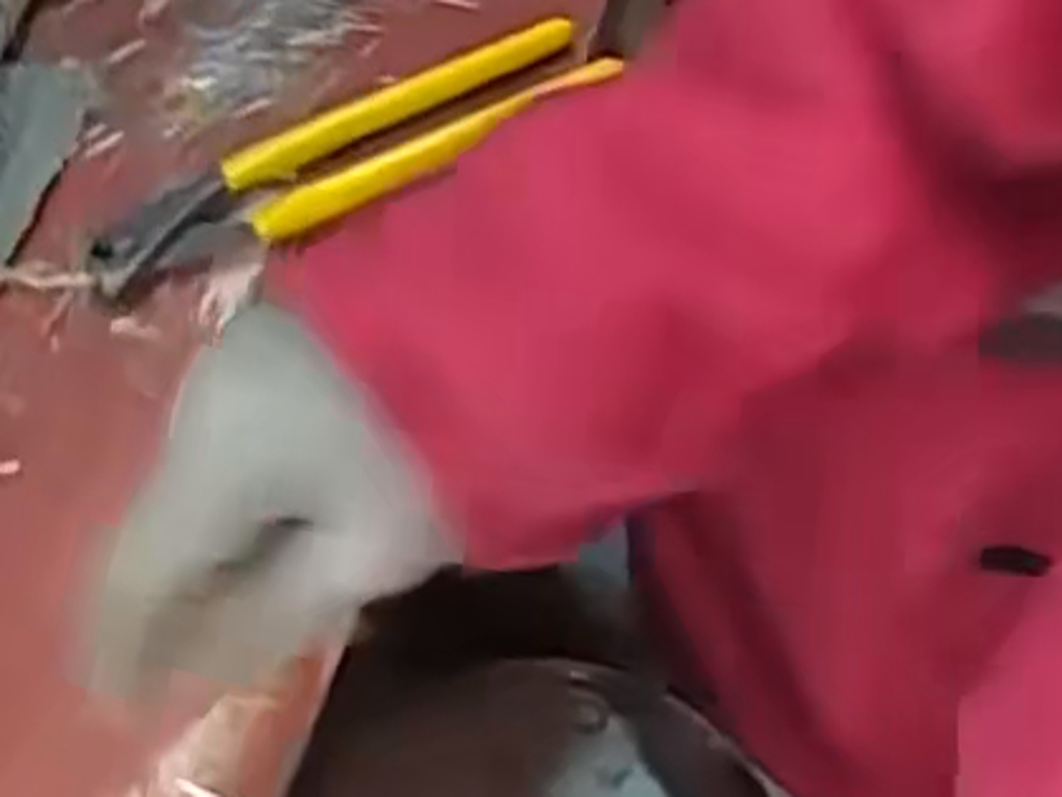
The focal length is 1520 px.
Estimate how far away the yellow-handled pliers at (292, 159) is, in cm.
52.4
